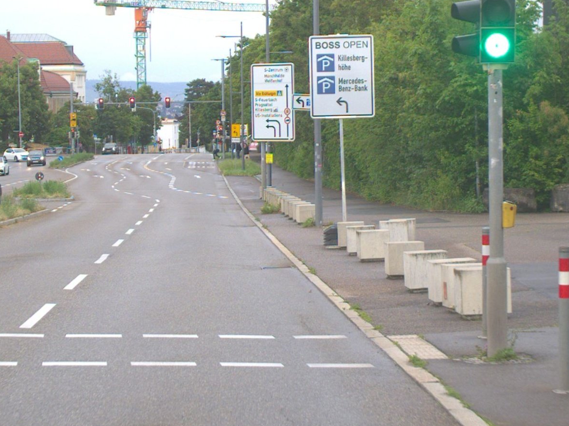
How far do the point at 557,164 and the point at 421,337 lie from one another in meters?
31.0

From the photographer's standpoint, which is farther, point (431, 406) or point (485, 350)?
point (485, 350)

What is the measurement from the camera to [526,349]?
519 inches

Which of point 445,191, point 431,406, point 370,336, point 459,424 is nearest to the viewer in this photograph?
point 459,424

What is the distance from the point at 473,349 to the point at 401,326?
2.22 meters

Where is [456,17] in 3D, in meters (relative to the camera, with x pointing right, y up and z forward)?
(5.04, 5.73, 48.56)

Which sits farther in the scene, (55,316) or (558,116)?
(558,116)

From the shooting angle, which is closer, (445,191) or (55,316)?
(55,316)

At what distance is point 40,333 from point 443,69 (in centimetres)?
3387

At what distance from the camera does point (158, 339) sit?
15.2 metres

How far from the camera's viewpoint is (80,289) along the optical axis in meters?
20.8

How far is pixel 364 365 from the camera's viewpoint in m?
13.4

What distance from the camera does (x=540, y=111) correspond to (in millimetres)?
46557

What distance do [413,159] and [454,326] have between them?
125ft

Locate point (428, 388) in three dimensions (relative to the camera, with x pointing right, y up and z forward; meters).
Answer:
(1.02, -1.24, 11.82)

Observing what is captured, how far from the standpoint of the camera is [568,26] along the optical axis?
4659cm

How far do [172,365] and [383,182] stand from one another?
48.5 metres

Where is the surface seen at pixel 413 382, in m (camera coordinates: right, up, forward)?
(0.96, -1.25, 12.33)

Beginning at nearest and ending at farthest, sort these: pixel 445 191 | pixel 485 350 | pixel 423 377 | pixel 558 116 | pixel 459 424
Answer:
pixel 459 424
pixel 423 377
pixel 485 350
pixel 558 116
pixel 445 191

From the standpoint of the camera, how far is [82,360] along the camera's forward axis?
13.3 metres

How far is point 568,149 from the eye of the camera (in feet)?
149

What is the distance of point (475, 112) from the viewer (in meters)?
48.2

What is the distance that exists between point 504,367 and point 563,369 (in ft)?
1.70
